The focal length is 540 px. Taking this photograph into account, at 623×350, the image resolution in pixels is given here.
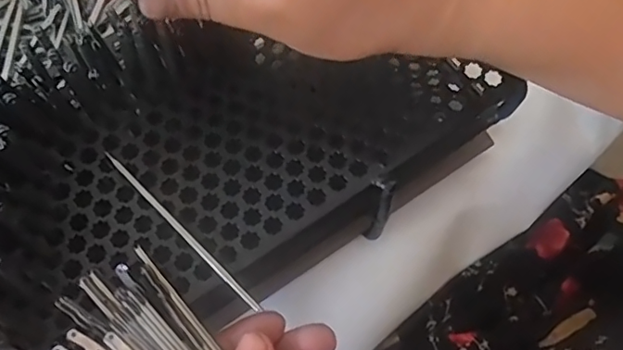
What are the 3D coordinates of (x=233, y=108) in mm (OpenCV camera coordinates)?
(-39, -33, 268)

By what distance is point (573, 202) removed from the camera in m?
0.356

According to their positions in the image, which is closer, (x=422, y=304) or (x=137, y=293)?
(x=137, y=293)

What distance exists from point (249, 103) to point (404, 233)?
0.122 meters

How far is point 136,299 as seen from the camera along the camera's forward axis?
222 millimetres

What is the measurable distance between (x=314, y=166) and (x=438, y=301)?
0.485ft

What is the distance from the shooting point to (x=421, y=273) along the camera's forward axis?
32.9cm

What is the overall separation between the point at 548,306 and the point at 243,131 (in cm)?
20.7

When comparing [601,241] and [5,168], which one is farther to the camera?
[601,241]

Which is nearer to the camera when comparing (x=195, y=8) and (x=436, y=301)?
(x=195, y=8)

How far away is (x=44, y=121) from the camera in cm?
25.9

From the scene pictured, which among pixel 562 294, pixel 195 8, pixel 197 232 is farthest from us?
pixel 562 294

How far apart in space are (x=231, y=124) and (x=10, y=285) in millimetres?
121

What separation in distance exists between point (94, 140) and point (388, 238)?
169 mm

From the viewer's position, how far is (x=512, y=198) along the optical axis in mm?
343

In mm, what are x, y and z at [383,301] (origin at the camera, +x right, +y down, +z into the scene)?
(43, 75, 322)

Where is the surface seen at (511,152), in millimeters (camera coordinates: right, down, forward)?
(123, -14, 334)

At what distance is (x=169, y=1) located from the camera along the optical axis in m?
0.209

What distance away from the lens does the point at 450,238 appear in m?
0.330

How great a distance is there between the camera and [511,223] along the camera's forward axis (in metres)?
0.345

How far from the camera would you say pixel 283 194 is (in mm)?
249

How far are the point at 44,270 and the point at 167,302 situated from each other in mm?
61

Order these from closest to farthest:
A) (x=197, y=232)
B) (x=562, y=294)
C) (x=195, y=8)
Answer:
(x=195, y=8), (x=197, y=232), (x=562, y=294)
